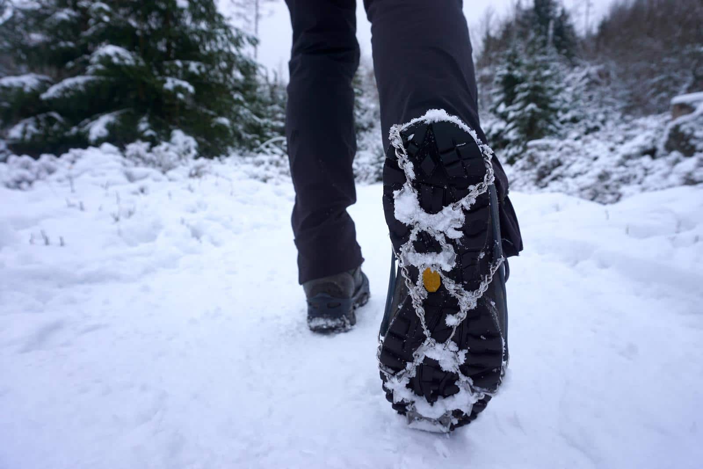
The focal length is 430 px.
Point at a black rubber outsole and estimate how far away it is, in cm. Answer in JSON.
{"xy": [474, 261], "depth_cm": 39.4}
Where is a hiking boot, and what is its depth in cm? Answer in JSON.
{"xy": [443, 276], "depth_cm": 39.5}
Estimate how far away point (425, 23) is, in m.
0.43
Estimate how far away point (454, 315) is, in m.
0.40
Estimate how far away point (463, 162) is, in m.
0.38
